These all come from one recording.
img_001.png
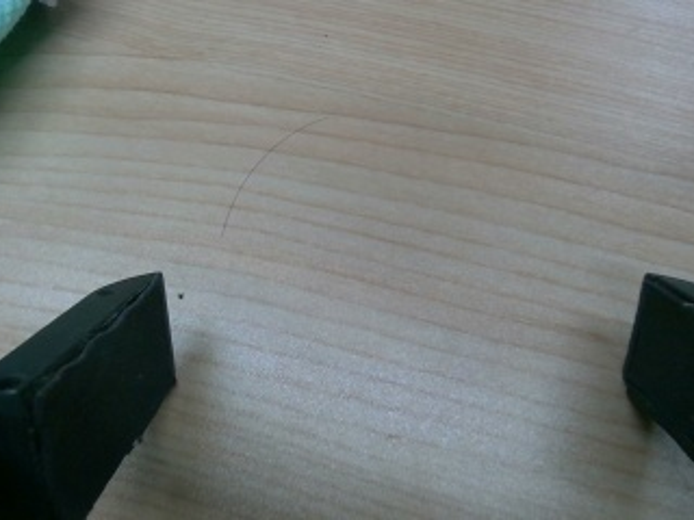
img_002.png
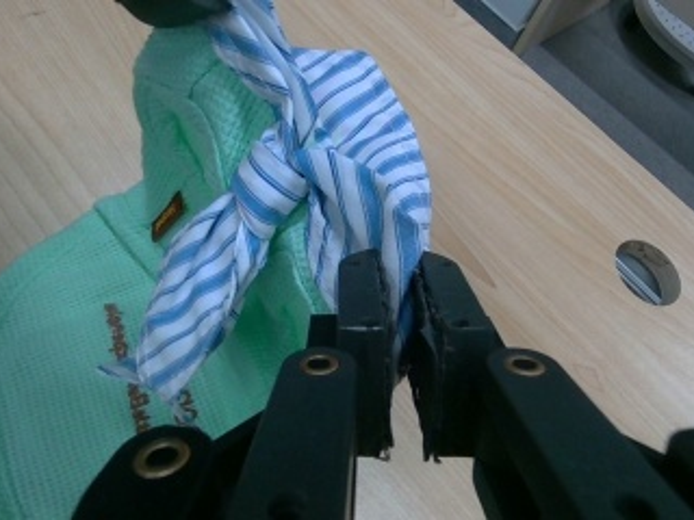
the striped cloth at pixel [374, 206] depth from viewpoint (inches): 3.7
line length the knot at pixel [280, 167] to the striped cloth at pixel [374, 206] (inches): 0.9
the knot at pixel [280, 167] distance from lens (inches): 4.0
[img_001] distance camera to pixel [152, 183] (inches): 4.7
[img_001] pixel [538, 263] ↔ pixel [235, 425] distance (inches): 2.9
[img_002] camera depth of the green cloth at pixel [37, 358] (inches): 8.3
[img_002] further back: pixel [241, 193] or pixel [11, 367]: pixel [11, 367]
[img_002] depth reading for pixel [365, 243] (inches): 3.8
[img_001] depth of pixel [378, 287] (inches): 4.1
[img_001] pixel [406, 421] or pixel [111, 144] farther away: pixel [111, 144]
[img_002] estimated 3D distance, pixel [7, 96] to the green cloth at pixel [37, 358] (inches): 6.4
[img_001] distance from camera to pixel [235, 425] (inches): 3.6
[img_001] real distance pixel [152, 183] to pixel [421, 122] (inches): 2.8
